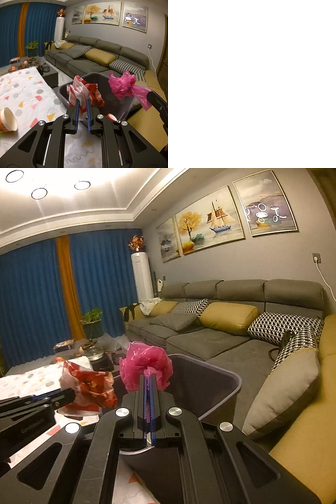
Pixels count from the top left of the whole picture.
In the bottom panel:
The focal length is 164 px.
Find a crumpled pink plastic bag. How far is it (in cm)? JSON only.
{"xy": [145, 364], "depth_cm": 16.3}
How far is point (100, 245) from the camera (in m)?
2.924
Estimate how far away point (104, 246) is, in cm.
295.5
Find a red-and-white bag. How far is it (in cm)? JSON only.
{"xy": [90, 387], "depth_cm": 19.4}
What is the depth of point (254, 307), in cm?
124.2
